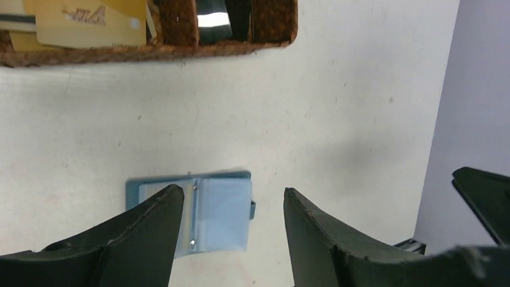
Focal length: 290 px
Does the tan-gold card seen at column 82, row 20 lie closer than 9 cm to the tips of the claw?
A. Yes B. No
B
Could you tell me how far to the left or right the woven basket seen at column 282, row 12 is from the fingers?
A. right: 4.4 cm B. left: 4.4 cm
A
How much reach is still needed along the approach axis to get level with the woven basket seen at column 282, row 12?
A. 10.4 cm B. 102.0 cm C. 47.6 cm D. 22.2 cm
D
